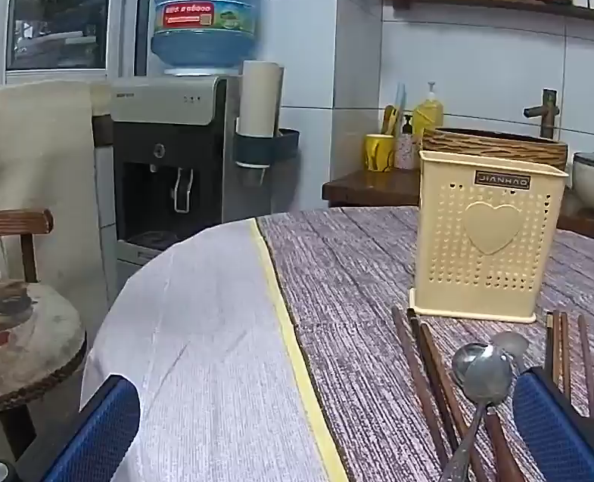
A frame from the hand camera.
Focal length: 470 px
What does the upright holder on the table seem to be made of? Molded plastic
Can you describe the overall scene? A round table covered with a two-part cloth stands in a tiled room, with chopsticks, spoons and a perforated holder on it. Behind it are a water dispenser with a large blue bottle and a wooden counter with a basin and some bottles. A stool or chair stands off to the left, and two blue gripper fingers show at the bottom edge.
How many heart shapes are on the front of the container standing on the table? There is one heart shape on its front.
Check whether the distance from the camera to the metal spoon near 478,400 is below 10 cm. Nope
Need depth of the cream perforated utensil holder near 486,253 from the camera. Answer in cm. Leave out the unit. 41.1
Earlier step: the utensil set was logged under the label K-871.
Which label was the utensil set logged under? The utensil set was logged under the label K-871.
